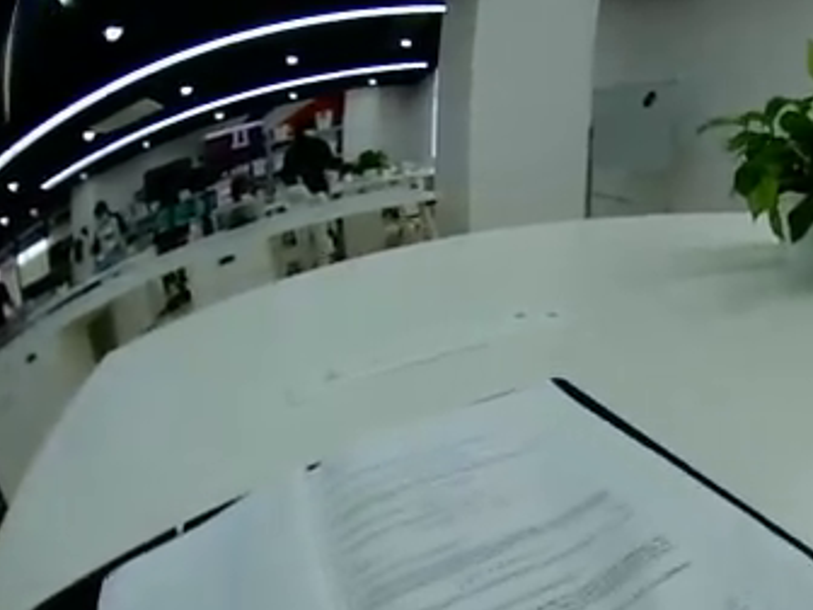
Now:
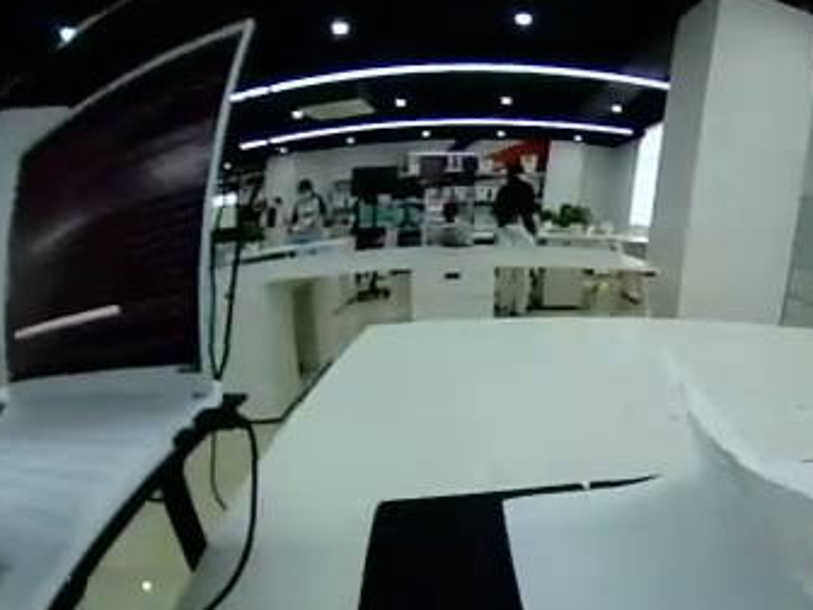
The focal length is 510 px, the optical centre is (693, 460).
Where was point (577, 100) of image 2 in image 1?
[366, 43]
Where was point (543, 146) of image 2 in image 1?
[337, 98]
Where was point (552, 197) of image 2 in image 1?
[352, 147]
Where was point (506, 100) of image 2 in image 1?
[292, 60]
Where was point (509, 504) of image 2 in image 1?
[106, 583]
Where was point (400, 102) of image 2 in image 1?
[186, 90]
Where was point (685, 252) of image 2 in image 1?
[470, 173]
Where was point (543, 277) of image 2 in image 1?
[342, 230]
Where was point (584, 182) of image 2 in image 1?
[382, 126]
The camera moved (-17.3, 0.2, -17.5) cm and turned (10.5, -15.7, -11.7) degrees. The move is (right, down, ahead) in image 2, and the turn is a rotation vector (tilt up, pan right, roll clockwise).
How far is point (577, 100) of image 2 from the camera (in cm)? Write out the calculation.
Same point in image 1: (366, 43)
Lens distortion: too large to triangulate
Depth ≈ 536.7 cm
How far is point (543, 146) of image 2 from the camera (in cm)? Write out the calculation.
Same point in image 1: (337, 98)
Lens distortion: too large to triangulate
Depth ≈ 576.3 cm
